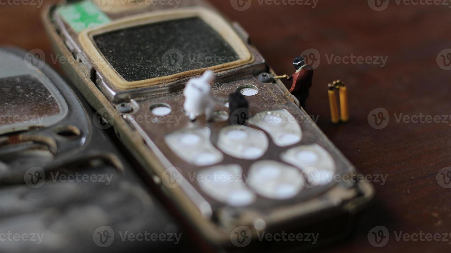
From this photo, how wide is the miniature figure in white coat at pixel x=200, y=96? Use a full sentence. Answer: To fit around the miniature figure in white coat at pixel x=200, y=96, the fingers should spread 0.9 cm.
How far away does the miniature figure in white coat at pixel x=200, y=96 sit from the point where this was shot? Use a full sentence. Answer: The miniature figure in white coat at pixel x=200, y=96 has a depth from the camera of 19.2 cm.
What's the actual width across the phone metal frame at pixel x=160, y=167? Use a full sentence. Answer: From the image, the width of the phone metal frame at pixel x=160, y=167 is estimated at 4.1 cm.
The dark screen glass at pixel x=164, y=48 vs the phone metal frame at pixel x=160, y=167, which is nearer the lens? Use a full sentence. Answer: Weighing the dark screen glass at pixel x=164, y=48 against the phone metal frame at pixel x=160, y=167 for camera distance, the nearer is the phone metal frame.
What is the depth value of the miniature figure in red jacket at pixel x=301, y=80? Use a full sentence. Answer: Looking through the camera, the miniature figure in red jacket at pixel x=301, y=80 is about 21.2 cm away.
